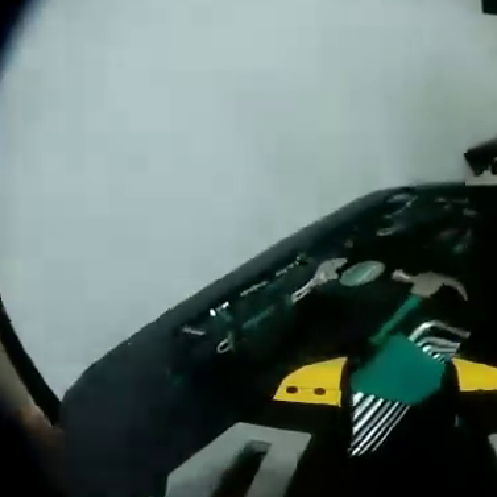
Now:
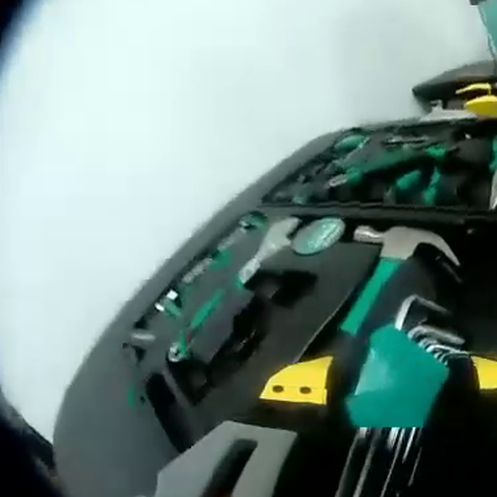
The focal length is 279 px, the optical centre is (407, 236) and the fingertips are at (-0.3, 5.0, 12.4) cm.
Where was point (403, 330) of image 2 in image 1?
[415, 340]
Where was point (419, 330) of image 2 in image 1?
[427, 339]
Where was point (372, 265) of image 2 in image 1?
[402, 299]
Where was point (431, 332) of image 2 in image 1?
[436, 341]
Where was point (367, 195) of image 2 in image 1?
[407, 245]
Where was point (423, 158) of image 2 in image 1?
[460, 217]
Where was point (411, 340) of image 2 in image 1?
[419, 347]
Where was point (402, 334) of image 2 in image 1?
[413, 343]
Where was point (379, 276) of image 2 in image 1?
[405, 307]
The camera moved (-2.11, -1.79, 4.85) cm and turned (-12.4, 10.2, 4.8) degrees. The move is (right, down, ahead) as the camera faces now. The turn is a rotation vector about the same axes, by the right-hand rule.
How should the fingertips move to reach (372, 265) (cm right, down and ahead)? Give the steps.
Same point in image 1: (402, 299)
Lens distortion: small
With the camera's turn undone = (402, 299) rotated by (12.4, -10.2, -4.8) degrees = (355, 240)
Parallax in y = 240 - 265 = -25 px
Pixels from centre = 240 - 236 = 4 px
Depth = (focal length * move down - pixels from centre * move ahead) / parallax = (279 * (-1.79) - 4 * 4.85) / (-25) = (-499.41 - 19.4) / (-25) = -518.81 / (-25) = 20.8 cm
Right of the camera = (x - centre x) * depth / focal length = (372 - 407) * 20.8 / 279 = -2.6 cm
Down from the camera = (y - centre y) * depth / focal length = (265 - 236) * 20.8 / 279 = 2.2 cm
From the fingertips = (right, down, depth) - fingertips = (-2.6, 2.2, 20.8) - (-0.3, 5.0, 12.4) = (-2.3, -2.8, 8.4) cm
Between the fingers? no
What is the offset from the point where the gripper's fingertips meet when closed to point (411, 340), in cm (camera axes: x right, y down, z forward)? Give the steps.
Same point in image 1: (419, 347)
Lens distortion: small
With the camera's turn undone = (419, 347) rotated by (12.4, -10.2, -4.8) degrees = (376, 283)
Parallax in y = 283 - 340 = -57 px
Pixels from centre = 283 - 236 = 47 px
Depth = (focal length * move down - pixels from centre * move ahead) / parallax = (279 * (-1.79) - 47 * 4.85) / (-57) = (-499.41 - 227.95) / (-57) = -727.36 / (-57) = 12.8 cm
Right of the camera: about 0.2 cm
Down from the camera: about 5.0 cm
From the fingertips = (right, down, depth) - fingertips = (0.2, 5.0, 12.8) - (-0.3, 5.0, 12.4) = (0.5, 0.0, 0.4) cm
Between the fingers? yes
